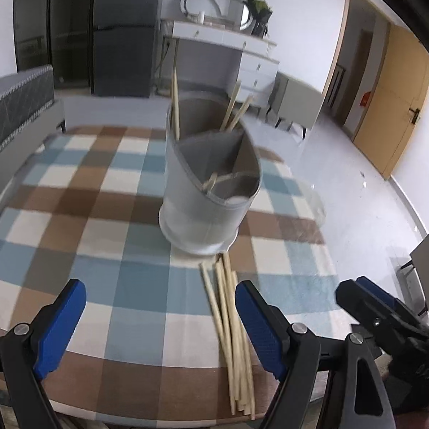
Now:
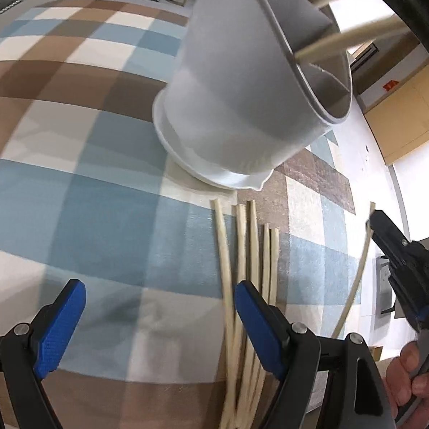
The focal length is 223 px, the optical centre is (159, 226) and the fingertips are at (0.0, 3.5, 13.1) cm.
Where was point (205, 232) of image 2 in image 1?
[197, 282]
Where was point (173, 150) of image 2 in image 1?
[173, 240]
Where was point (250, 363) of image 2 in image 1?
[242, 355]
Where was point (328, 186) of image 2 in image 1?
[292, 232]
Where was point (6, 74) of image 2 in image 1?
[62, 198]
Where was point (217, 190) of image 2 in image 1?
[202, 257]
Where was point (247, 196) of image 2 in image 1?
[222, 256]
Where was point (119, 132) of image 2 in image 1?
[143, 234]
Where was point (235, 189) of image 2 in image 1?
[213, 254]
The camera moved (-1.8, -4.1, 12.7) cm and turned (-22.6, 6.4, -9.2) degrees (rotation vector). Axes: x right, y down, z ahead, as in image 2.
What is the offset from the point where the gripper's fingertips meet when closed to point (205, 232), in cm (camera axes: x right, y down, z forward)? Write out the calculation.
In image 1: (197, 282)
Lens distortion: too large to triangulate
Depth ≈ 15.6 cm
Right of the camera = (x - centre x) × depth / focal length = (205 - 159) × 15.6 / 223 = 3.2 cm
Down from the camera = (y - centre y) × depth / focal length = (232 - 226) × 15.6 / 223 = 0.4 cm
From the fingertips = (right, down, depth) - fingertips = (3.2, 0.4, 15.6) - (0.0, 3.5, 13.1) = (3.2, -3.1, 2.5) cm
Would closing now pinch that exact spot? no
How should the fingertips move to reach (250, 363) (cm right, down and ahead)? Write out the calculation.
In image 1: (242, 355)
Lens distortion: large, but it mostly cancels out here
With the camera's turn undone = (242, 355) rotated by (22.6, -6.4, 9.2) degrees = (194, 261)
Shift in y = 261 - 363 = -102 px
Pixels from centre = 261 - 226 = 35 px
Depth = (focal length × move down - pixels from centre × move ahead) / shift = (223 × (-4.1) - 35 × 12.7) / (-102) = (-914.3 - 444.5) / (-102) = -1358.8 / (-102) = 13.3 cm
Right of the camera ≈ 6.8 cm
Down from the camera ≈ 10.3 cm
From the fingertips = (right, down, depth) - fingertips = (6.8, 10.3, 13.3) - (0.0, 3.5, 13.1) = (6.8, 6.8, 0.2) cm
Would closing now pinch that exact spot? no
